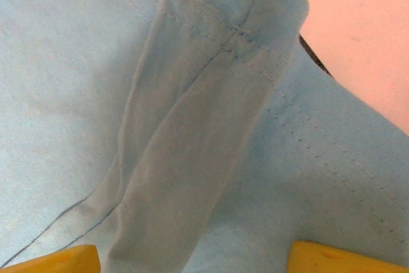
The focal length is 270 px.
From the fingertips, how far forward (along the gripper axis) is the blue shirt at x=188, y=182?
17 mm.
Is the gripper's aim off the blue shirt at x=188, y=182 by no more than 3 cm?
Yes.
